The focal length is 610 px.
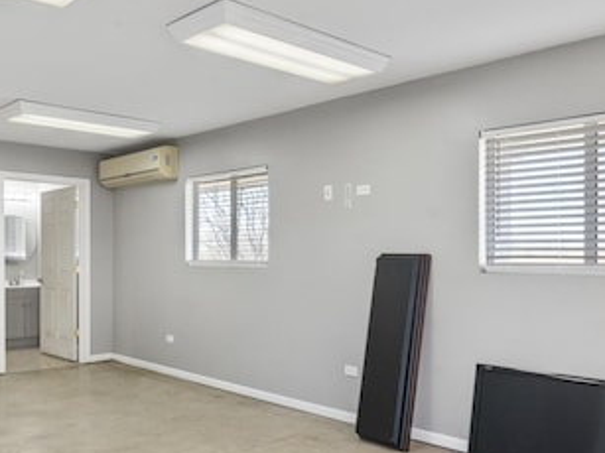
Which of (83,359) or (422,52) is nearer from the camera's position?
(422,52)

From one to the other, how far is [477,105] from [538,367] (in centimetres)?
173

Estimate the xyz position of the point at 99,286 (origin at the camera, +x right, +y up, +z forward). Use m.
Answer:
(-2.51, -0.74, 7.16)

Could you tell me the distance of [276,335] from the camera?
212 inches

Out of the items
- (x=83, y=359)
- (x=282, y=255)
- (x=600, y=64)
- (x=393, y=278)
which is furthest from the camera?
(x=83, y=359)

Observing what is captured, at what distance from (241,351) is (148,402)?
1.01 m

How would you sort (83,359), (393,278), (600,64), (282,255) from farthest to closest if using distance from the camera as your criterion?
1. (83,359)
2. (282,255)
3. (393,278)
4. (600,64)

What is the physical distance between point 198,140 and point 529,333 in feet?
12.3

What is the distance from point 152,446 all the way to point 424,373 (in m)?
1.99

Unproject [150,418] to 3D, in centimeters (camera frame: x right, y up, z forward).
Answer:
(-124, -156, 467)

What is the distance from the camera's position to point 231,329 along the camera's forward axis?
5.80m

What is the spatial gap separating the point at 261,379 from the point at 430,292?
1.92 metres

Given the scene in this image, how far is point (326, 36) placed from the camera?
3.56 m

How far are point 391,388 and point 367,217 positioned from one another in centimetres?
132

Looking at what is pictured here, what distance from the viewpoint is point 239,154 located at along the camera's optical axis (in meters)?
5.82

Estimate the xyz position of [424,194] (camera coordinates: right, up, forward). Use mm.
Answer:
(835, 211, 4483)

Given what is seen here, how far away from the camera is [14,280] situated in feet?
27.4

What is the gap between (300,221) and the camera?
5250 mm

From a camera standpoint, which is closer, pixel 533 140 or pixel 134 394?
pixel 533 140

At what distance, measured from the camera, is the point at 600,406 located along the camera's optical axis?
11.8 ft

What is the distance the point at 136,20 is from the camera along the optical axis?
10.6 ft

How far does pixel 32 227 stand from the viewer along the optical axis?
28.4ft
